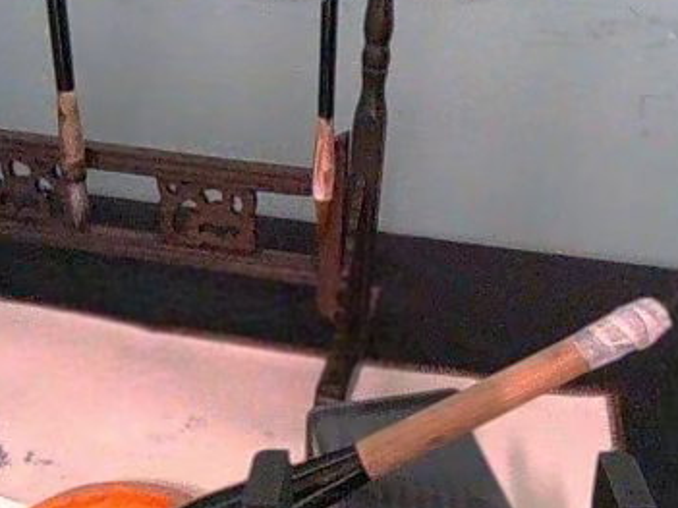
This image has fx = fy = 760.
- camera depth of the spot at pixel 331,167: 13.2 inches
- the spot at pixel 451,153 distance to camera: 19.9 inches
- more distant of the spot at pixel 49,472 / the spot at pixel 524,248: the spot at pixel 524,248
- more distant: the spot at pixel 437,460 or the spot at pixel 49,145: the spot at pixel 49,145
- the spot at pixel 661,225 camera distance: 19.5 inches
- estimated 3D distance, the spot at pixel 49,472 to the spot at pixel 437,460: 6.6 inches
